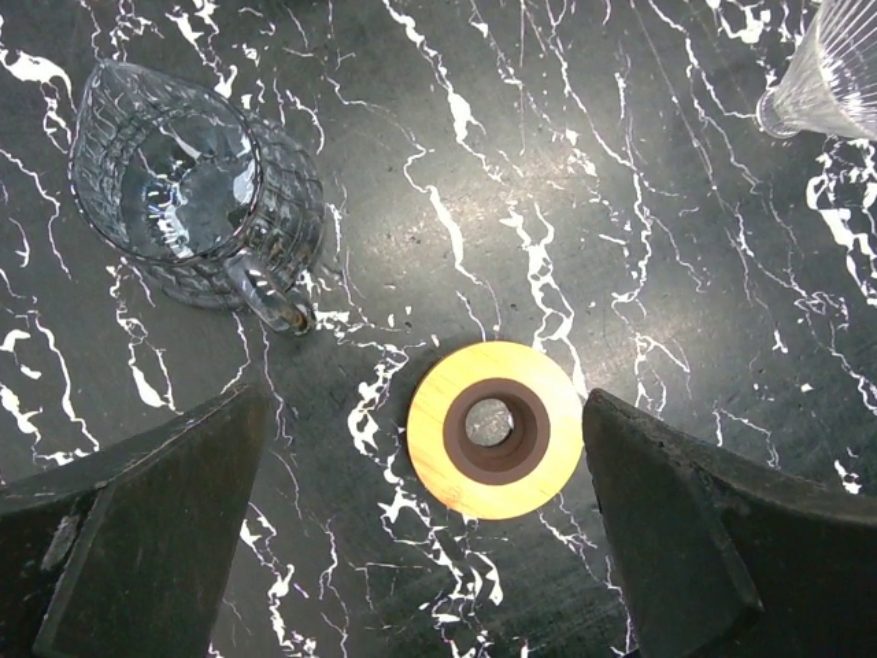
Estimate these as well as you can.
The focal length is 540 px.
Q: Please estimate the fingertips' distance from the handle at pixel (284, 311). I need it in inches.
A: 4.4 in away.
